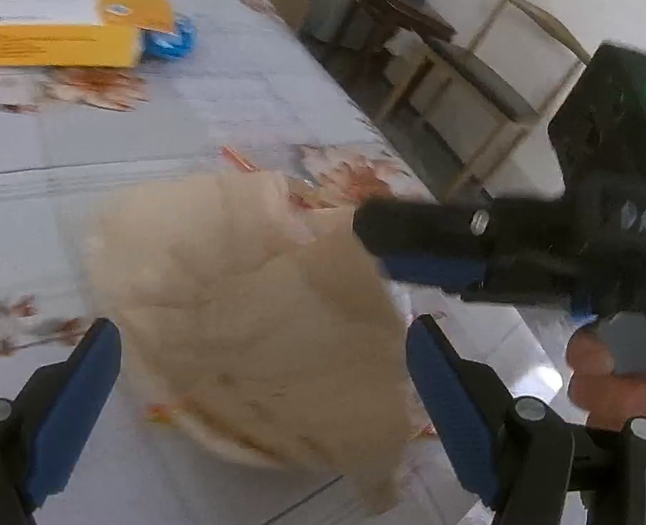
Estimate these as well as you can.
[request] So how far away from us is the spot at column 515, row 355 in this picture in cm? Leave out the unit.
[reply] 28.4
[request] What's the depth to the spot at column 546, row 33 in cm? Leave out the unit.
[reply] 132.9
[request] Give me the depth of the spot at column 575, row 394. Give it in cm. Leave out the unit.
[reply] 16.1
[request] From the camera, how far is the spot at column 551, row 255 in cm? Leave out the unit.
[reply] 11.8
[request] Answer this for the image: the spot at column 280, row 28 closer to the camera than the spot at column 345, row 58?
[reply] Yes
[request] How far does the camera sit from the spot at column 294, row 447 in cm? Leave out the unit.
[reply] 15.5
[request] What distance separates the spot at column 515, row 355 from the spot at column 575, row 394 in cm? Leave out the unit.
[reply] 12.6
